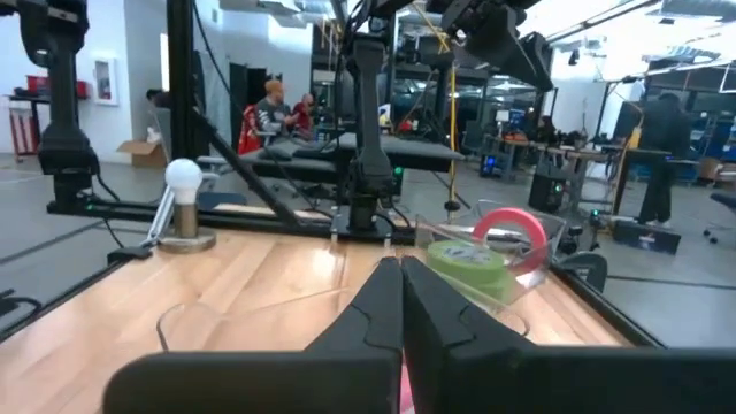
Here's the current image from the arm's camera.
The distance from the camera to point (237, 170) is 72.9 centimeters.
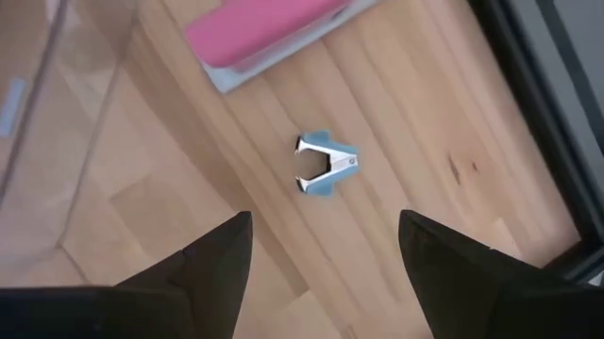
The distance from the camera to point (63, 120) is 22.5 centimeters.
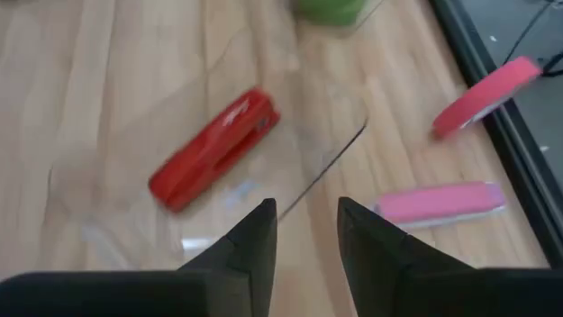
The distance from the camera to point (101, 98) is 38.8 centimeters.
